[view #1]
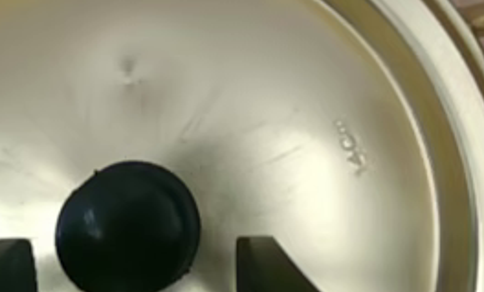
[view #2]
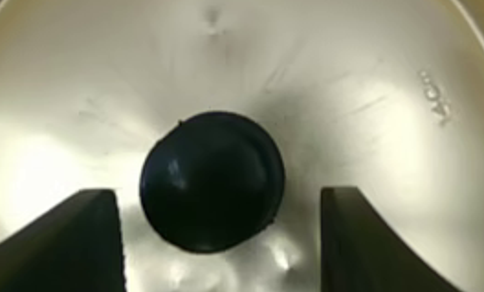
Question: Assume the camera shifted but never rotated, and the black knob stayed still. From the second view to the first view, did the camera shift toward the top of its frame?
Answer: yes

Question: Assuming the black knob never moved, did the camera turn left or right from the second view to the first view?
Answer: right

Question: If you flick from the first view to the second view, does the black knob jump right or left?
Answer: right

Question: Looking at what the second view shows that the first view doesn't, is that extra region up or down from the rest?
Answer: down

